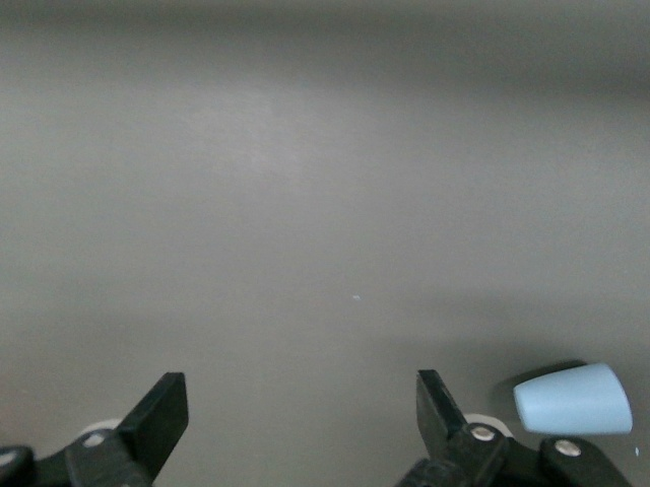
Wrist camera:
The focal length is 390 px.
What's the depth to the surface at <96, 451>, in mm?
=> 100 millimeters
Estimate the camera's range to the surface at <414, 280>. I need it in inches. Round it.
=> 20 inches
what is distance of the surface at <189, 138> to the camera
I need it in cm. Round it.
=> 53 centimeters
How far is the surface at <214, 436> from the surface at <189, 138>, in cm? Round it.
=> 43 centimeters
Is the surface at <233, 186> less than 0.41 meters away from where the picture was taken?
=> No
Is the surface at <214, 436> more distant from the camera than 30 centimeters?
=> Yes
